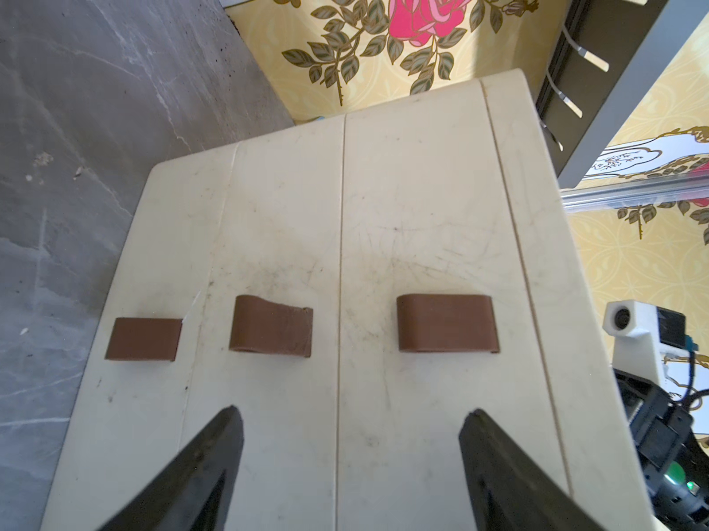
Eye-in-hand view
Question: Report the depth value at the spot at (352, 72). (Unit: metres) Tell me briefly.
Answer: 0.431 m from the camera.

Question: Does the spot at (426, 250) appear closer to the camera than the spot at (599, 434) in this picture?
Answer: No

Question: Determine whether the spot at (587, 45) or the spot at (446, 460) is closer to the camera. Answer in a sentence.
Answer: It looks like the spot at (446, 460) is nearer.

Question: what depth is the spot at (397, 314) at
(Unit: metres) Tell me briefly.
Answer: 0.123 m, roughly.

